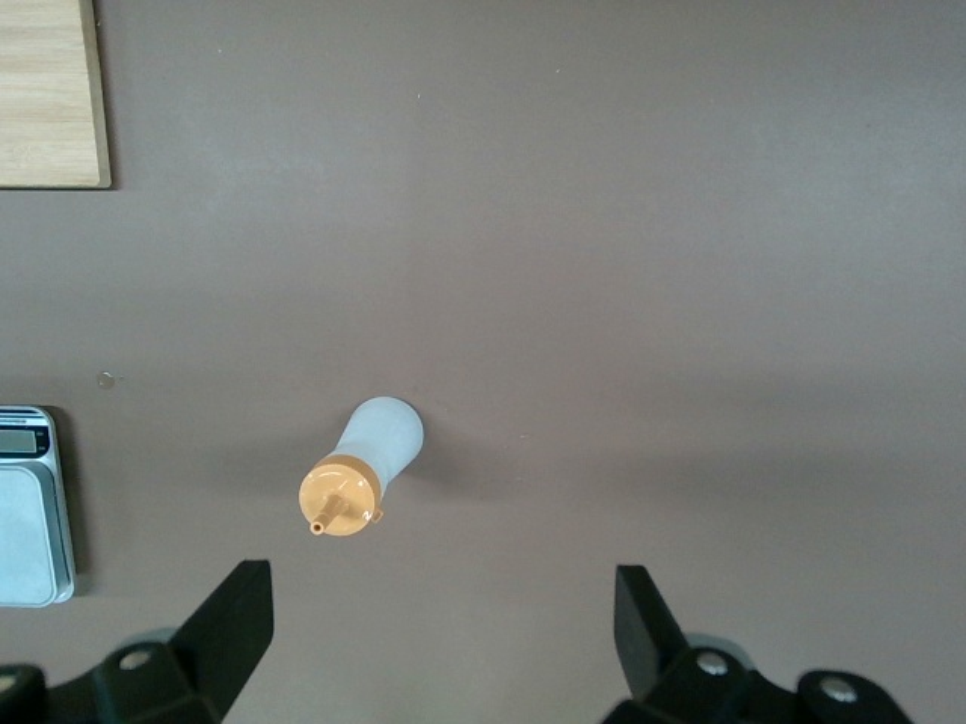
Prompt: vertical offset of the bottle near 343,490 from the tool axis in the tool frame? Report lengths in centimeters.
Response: 5.1 down

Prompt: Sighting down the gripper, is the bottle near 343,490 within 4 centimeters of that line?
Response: no

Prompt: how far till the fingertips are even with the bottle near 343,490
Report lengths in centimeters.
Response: 22.5

